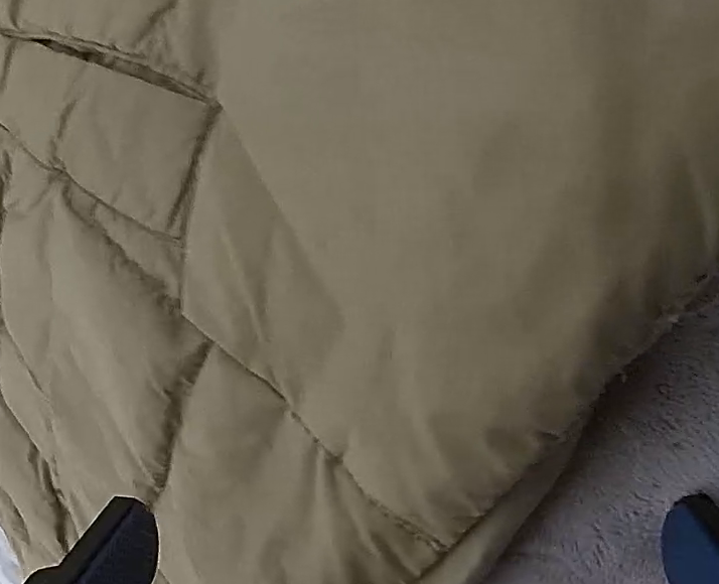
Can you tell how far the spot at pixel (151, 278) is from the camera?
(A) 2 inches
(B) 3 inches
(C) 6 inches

(C)

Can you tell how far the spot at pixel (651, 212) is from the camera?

3 inches

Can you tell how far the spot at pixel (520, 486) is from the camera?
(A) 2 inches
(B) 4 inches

(B)

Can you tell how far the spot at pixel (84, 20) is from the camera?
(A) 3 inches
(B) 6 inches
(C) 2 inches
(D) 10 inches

(B)

